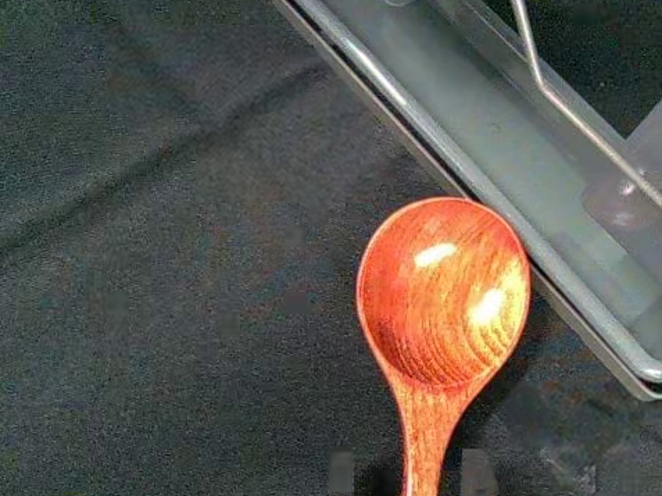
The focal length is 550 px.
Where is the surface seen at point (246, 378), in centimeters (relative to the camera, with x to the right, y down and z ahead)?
(-3.0, 4.7, 19.6)

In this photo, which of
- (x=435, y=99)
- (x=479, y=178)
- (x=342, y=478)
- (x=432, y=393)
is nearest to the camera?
(x=342, y=478)

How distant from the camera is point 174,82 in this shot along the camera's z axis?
0.245 meters

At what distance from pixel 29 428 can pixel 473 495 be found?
5.83 inches

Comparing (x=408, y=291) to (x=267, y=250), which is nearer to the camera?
(x=408, y=291)

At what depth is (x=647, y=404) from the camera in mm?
191

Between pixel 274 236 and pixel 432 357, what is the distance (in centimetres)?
7.8

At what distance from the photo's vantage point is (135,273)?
0.211 m

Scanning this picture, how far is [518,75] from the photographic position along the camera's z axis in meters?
0.236

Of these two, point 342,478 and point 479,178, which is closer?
point 342,478

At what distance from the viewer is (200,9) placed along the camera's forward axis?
0.854 feet

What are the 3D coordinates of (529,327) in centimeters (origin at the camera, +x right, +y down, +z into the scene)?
(7.5, 3.0, 20.1)

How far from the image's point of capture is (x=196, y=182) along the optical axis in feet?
0.742

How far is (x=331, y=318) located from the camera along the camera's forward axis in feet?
0.671

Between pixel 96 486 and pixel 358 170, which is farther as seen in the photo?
pixel 358 170

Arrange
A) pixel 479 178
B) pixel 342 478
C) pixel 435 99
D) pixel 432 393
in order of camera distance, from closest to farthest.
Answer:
pixel 342 478
pixel 432 393
pixel 479 178
pixel 435 99

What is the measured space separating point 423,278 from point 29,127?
0.566ft

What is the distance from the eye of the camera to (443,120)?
0.752ft

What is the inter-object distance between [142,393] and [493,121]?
0.573 feet

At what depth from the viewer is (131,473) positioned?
184mm

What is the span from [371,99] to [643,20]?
0.504ft

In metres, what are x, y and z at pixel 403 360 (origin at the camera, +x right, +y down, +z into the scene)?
(0.025, 0.039, 0.185)

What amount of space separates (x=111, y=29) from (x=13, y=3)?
4.6cm
